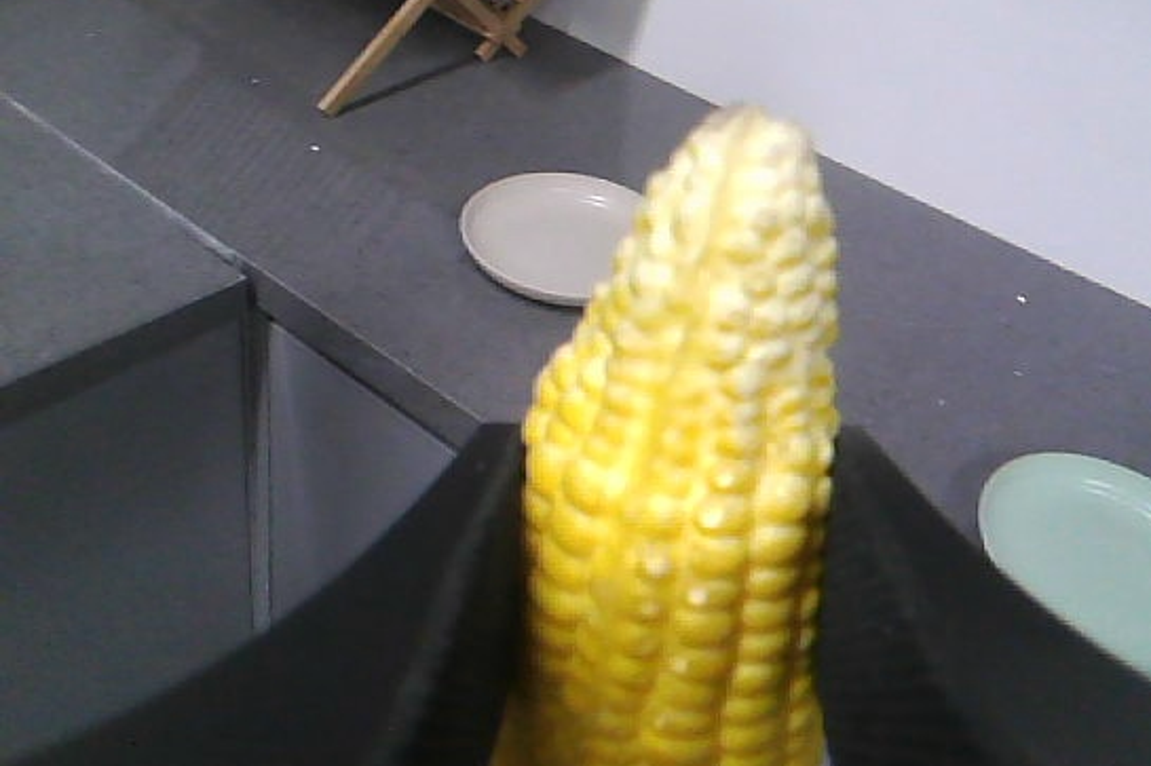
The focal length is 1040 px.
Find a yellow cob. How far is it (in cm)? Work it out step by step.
Location: (683, 420)
Endpoints: (527, 439), (831, 453)
Size in pixels = √((831 - 527)² + (453 - 439)²) = 304 px
Actual size ≈ 3.3 cm
Distance from the camera = focal length × actual size / size in pixels = 1040 × 3.3 / 304 = 11.3 cm
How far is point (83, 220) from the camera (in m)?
0.858
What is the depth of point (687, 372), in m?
0.105
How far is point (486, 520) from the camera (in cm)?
9.6
